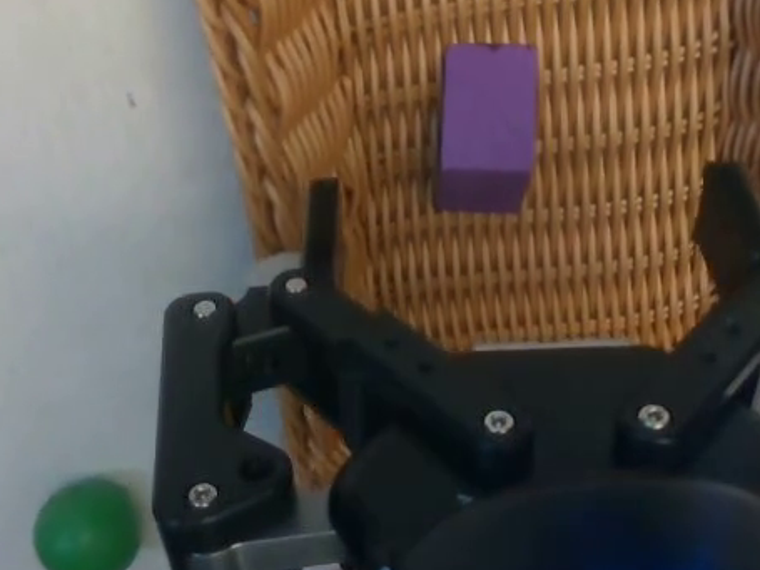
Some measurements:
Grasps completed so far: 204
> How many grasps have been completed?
204 grasps
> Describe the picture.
A black robotic gripper is held over a woven wicker basket containing a purple block, with a green ball on the pale surface outside it.
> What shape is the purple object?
A rectangular block
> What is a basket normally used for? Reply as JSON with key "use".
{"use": "holding or carrying things"}
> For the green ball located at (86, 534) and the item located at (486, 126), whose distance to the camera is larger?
the green ball
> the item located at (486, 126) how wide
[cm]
3.2 cm
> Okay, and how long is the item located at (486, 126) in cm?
5.7 cm
